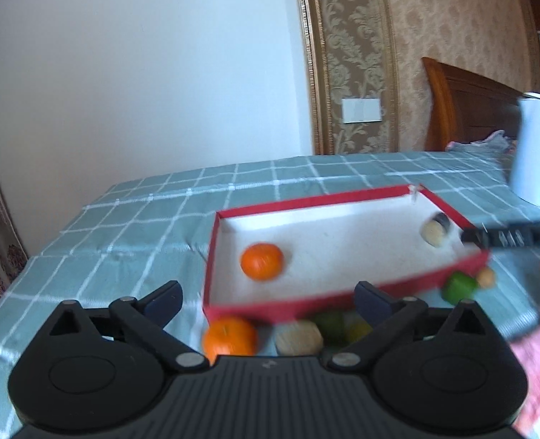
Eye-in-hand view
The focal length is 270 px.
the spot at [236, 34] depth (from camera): 73.3 cm.
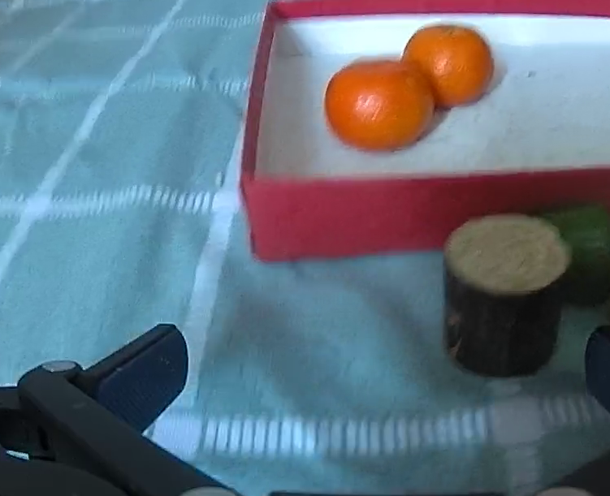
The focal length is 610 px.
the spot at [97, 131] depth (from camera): 29.1 cm.
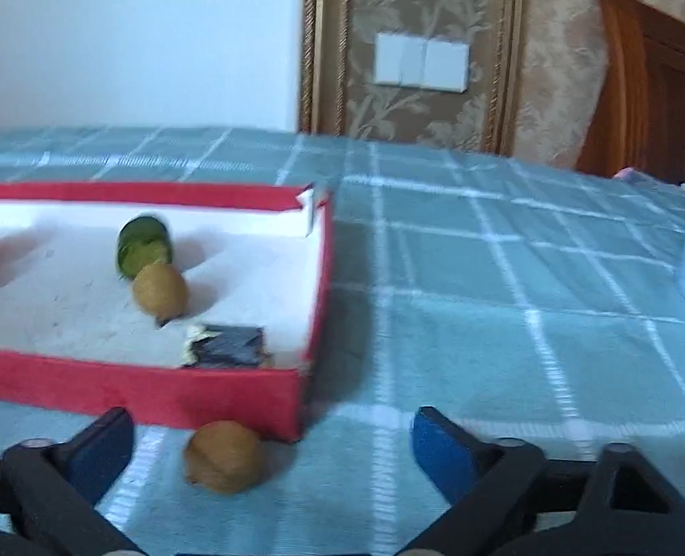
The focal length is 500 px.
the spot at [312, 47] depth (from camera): 77.4 cm.
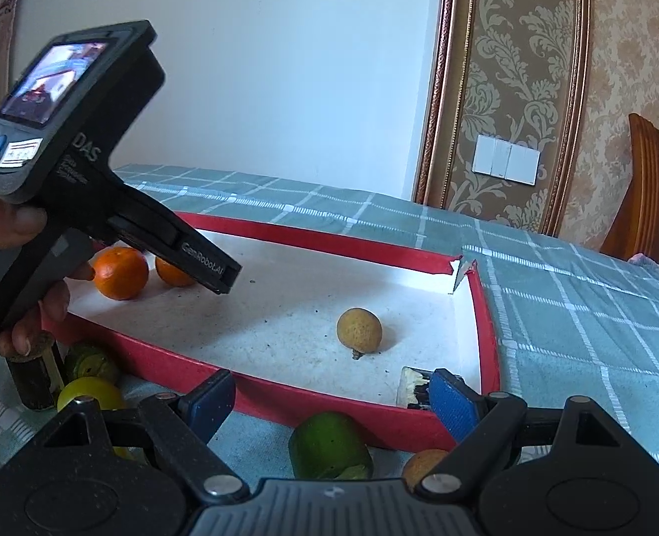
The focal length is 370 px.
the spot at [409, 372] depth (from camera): 17.4 cm.
